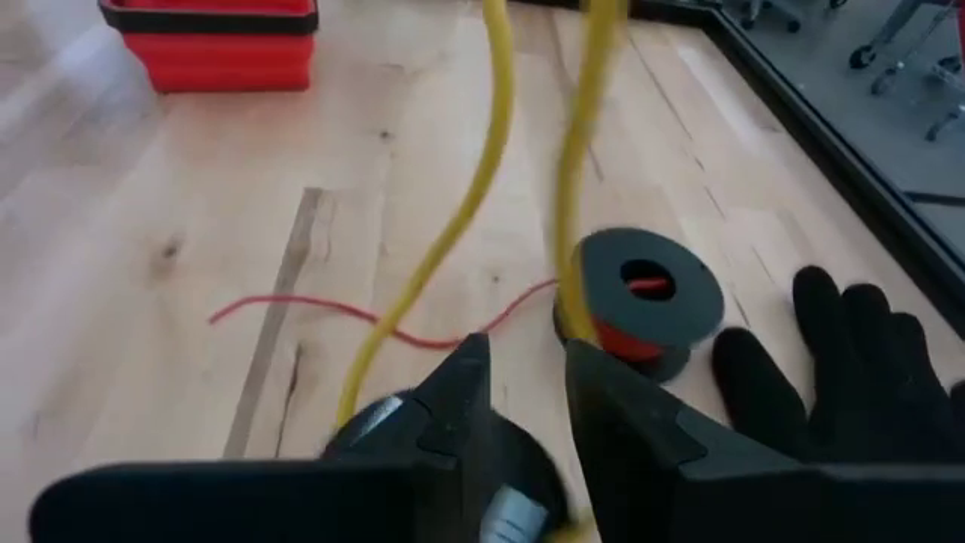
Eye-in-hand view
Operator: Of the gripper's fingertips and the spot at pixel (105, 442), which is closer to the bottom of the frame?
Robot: The spot at pixel (105, 442)
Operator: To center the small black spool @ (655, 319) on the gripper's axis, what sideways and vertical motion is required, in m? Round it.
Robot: 0.06 meters right, 0.03 meters down
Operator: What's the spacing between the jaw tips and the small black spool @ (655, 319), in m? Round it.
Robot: 0.11 meters
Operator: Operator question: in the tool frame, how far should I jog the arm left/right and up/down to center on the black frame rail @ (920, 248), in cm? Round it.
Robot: 25 centimeters right, 3 centimeters down
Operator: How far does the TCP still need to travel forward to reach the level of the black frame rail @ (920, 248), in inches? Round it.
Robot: 7 inches
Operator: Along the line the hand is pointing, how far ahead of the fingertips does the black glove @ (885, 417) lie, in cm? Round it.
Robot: 7 centimeters
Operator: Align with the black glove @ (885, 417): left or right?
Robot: Right
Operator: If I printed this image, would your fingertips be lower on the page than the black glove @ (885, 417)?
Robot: No
